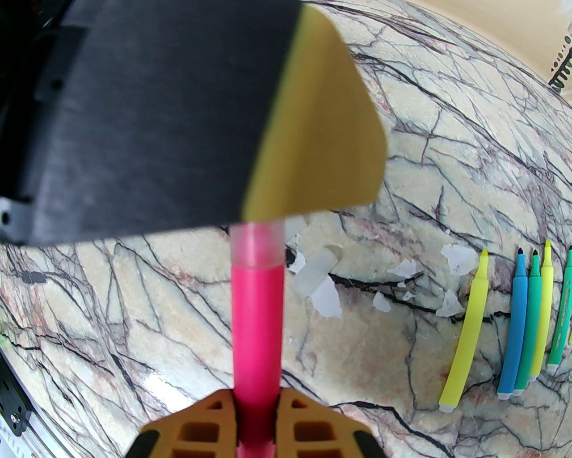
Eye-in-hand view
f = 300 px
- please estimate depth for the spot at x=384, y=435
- 6.1 inches
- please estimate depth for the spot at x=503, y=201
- 7.5 inches
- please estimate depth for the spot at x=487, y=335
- 6.4 inches
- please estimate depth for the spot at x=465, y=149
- 8.4 inches
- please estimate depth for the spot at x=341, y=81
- 1.6 inches
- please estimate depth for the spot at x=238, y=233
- 2.9 inches
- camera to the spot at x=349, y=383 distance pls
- 6.9 inches
